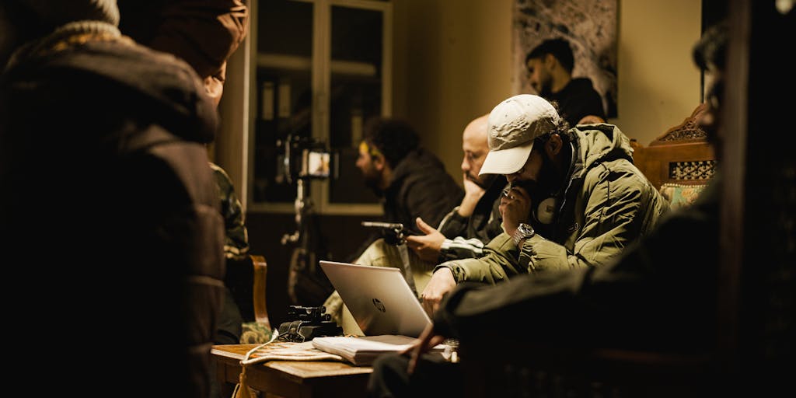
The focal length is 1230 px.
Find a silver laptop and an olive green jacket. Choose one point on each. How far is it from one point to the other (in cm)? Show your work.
Silver laptop: pixel (377, 298), depth ≈ 282.2 cm
Olive green jacket: pixel (581, 214), depth ≈ 310.6 cm
Gap in the image plane ≈ 54.2 cm
Depth gap = 310.6 - 282.2 = 28.4 cm
Total distance = √(gap in the image plane² + depth gap²) = √(54.2² + 28.4²) = 61.2 cm
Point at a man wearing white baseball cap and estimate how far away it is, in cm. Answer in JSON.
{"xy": [556, 197], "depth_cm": 316.3}
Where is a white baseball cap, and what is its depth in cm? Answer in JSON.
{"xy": [517, 131], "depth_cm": 311.5}
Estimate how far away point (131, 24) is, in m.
2.595
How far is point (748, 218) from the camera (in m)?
1.911
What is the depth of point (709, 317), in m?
1.984
